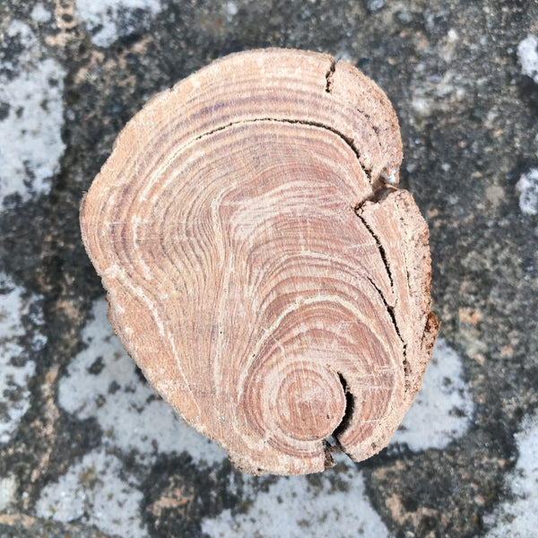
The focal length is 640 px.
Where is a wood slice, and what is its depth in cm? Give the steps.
Position in the image: (267, 257)
Endpoints: (221, 60), (321, 469)
Size in pixels = √((321 - 221)² + (469 - 60)²) = 421 px
Actual size ≈ 9.0 cm
Depth = focal length · actual size / size in pixels = 640 · 9.0 / 421 = 13.7 cm
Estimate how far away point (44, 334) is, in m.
0.183
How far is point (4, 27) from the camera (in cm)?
17.5
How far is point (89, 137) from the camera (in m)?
0.182
